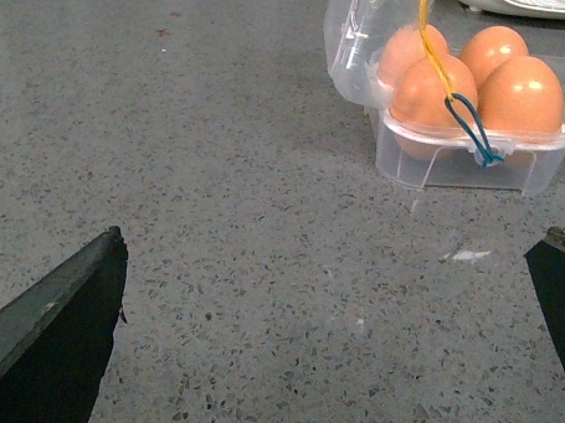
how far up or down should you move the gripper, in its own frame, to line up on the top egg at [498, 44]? down by 2.3 centimetres
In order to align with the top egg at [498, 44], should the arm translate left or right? right
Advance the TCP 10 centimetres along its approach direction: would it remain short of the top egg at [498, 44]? yes
